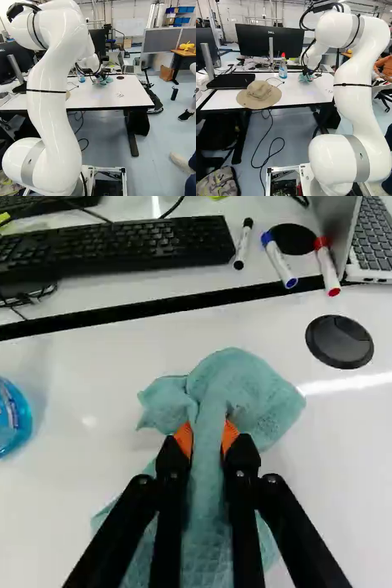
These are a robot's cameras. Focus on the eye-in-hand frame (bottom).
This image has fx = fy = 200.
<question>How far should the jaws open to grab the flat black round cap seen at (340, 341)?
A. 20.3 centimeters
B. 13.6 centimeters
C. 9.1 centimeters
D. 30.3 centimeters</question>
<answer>C</answer>
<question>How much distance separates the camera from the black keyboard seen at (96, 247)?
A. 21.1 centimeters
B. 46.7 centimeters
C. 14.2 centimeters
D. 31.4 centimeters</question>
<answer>D</answer>
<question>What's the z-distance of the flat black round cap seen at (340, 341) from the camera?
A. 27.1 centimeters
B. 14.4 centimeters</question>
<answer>A</answer>
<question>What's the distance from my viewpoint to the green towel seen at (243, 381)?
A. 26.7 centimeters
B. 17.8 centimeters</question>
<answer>B</answer>
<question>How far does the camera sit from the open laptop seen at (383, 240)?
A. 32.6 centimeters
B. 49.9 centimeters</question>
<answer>A</answer>
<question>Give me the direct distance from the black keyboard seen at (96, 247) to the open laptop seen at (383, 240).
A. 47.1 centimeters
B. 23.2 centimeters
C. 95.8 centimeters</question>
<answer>A</answer>
